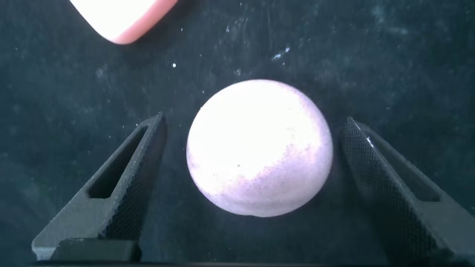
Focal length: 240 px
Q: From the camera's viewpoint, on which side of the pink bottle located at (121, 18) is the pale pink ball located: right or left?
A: right
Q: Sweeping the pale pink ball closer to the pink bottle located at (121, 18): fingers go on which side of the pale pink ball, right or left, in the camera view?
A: right
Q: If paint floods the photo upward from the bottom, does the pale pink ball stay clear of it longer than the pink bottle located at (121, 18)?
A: no
